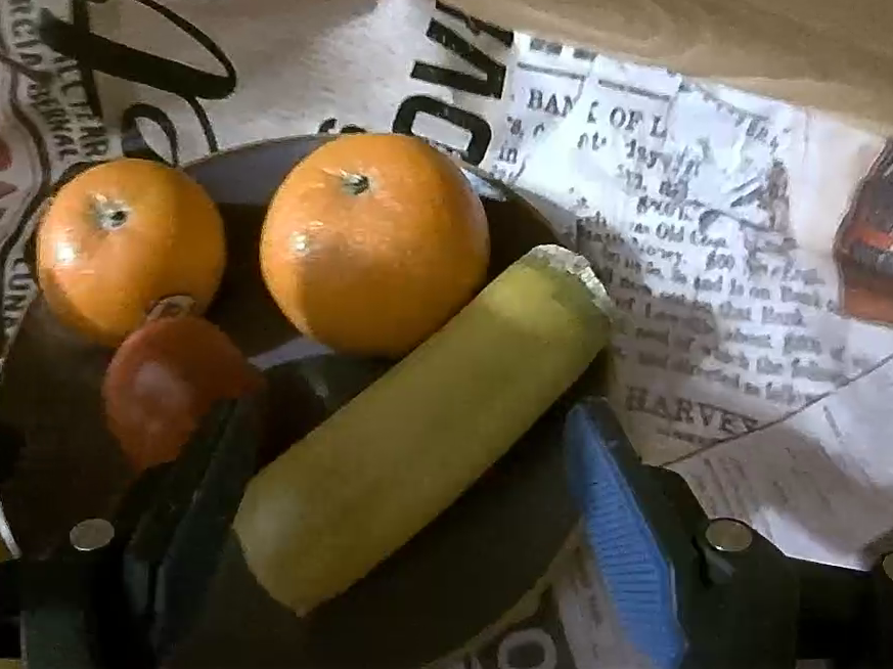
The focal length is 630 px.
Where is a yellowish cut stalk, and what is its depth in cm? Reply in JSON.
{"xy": [321, 515], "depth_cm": 13.5}
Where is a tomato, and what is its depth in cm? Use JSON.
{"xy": [179, 366], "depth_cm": 14.6}
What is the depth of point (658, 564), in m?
0.071
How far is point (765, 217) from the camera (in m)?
0.236
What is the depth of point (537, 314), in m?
0.159
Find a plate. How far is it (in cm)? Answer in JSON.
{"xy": [486, 555], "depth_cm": 14.5}
